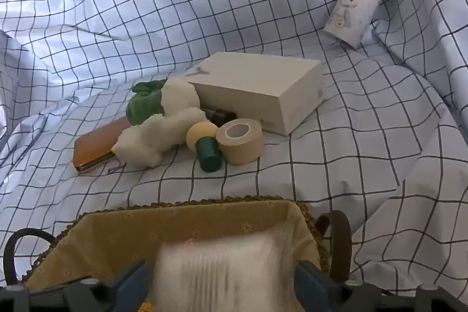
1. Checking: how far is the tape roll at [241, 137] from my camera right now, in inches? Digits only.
13.4
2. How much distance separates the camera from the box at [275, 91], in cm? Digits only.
34.8
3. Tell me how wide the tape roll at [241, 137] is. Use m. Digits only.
0.044
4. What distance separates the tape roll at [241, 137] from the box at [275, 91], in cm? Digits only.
6.1
